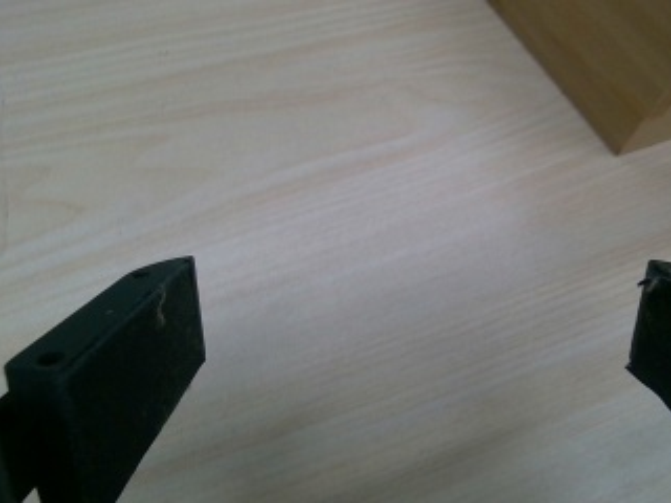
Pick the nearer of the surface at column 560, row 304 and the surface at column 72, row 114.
the surface at column 560, row 304
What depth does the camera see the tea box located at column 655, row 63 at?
128 mm
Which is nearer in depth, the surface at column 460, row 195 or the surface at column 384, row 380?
the surface at column 384, row 380
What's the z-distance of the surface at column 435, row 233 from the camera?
145 mm
